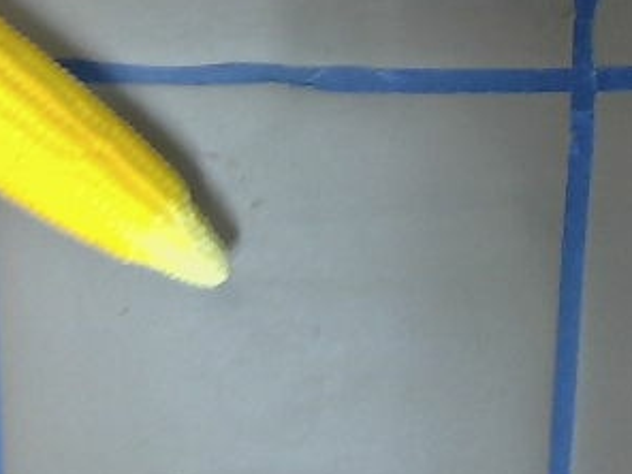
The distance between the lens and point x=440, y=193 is 41.2 centimetres.
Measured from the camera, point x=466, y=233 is 41.6 centimetres away.
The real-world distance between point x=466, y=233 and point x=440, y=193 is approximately 2.1 centimetres.
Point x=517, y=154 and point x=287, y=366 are 13.4 centimetres apart.
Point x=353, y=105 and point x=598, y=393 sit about 16.7 centimetres from each other.
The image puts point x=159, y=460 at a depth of 44.7 centimetres.
